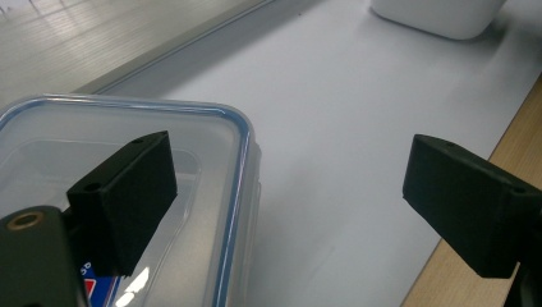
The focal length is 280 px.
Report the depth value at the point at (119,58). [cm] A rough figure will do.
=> 23 centimeters
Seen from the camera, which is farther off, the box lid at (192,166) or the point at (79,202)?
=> The box lid at (192,166)
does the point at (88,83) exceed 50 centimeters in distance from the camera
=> No
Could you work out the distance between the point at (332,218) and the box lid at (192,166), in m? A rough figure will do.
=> 0.10 meters
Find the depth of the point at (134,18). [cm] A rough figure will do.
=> 27 centimeters
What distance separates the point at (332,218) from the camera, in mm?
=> 177 millimeters
